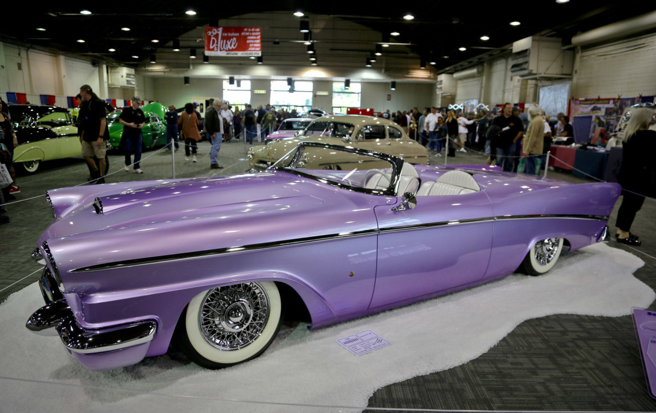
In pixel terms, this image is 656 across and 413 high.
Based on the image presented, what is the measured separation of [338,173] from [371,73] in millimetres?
27893

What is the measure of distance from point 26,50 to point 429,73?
23.7 meters

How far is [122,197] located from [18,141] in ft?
24.5

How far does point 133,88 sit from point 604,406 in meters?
30.2

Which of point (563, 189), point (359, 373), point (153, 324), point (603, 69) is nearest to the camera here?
point (153, 324)

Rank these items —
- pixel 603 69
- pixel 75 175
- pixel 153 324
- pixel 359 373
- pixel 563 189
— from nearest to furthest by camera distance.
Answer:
pixel 153 324 → pixel 359 373 → pixel 563 189 → pixel 75 175 → pixel 603 69

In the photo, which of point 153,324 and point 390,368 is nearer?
point 153,324

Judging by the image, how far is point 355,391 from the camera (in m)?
2.18

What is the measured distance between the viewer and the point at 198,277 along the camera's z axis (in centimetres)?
206

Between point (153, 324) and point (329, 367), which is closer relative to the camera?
point (153, 324)

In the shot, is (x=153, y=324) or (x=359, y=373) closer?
(x=153, y=324)

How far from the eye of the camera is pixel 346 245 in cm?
246

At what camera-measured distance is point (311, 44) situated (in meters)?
21.5

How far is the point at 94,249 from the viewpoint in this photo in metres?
1.91

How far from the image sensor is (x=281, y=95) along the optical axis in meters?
31.8

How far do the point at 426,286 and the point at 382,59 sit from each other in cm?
2806

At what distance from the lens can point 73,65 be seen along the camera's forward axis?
70.6 feet

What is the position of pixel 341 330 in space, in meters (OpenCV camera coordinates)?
(0.09, 0.82, 2.79)

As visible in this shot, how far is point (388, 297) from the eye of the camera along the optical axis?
274 cm

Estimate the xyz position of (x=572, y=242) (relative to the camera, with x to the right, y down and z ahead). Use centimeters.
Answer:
(223, 32, 385)

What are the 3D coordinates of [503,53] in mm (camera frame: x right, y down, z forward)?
(7829, -6818, 18828)

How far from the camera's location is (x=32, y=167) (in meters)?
8.84

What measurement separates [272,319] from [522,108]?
16.5m
